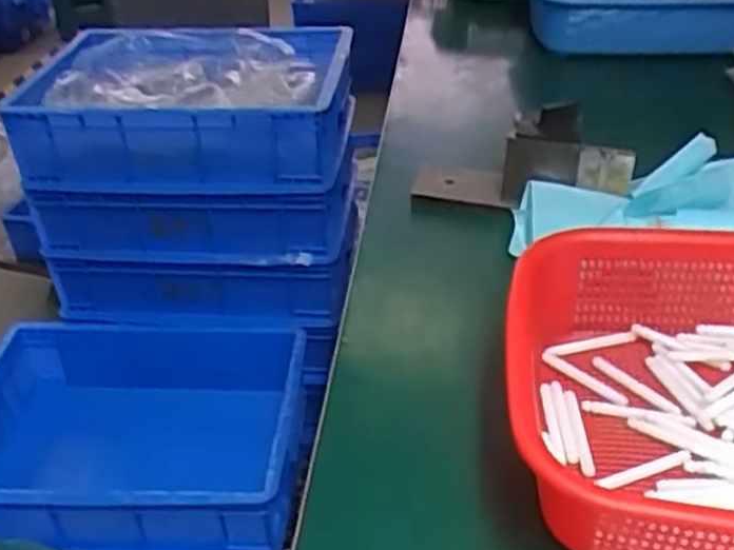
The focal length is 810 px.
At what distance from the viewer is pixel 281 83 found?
1.04 m

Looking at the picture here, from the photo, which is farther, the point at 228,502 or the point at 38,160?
the point at 38,160

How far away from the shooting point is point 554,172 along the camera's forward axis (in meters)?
0.62

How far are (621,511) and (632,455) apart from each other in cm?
9.5

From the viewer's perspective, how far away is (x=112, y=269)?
106.7 centimetres

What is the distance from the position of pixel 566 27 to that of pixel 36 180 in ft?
2.17

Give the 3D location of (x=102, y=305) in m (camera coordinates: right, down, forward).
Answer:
(-0.361, 0.041, 1.094)

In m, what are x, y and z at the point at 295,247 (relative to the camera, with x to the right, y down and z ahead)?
(-0.091, -0.035, 1.027)

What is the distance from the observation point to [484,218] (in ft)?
2.17

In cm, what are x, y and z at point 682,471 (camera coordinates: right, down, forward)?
(16.1, 10.0, 41.8)

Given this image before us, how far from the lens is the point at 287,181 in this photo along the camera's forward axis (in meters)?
0.98

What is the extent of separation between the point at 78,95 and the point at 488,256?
667 millimetres

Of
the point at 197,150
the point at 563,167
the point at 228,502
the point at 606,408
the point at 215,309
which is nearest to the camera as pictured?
the point at 606,408

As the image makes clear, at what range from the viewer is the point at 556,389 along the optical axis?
0.47 meters

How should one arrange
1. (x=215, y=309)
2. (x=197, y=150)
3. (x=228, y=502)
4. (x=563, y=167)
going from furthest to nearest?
(x=215, y=309) > (x=197, y=150) > (x=228, y=502) > (x=563, y=167)

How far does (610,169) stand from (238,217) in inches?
20.69

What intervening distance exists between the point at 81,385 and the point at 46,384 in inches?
1.97

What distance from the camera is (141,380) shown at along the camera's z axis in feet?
3.71

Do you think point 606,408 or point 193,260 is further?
point 193,260

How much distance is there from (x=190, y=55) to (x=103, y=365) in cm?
46.2

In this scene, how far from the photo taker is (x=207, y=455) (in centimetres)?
115.0

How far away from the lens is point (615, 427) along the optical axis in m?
0.45

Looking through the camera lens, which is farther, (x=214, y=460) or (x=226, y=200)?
(x=214, y=460)
